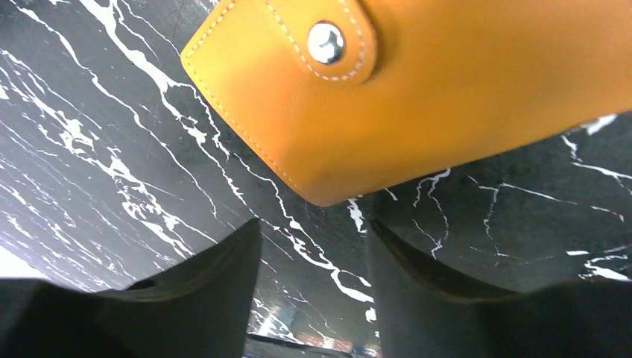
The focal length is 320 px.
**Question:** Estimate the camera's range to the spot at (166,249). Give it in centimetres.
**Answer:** 28.1 centimetres

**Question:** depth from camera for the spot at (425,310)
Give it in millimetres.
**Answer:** 68 millimetres

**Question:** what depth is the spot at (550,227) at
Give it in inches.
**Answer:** 4.6 inches

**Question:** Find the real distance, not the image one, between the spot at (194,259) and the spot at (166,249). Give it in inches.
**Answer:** 8.4 inches

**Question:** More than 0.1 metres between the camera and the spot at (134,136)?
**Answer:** yes

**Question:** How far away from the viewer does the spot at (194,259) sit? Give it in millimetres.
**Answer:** 93 millimetres

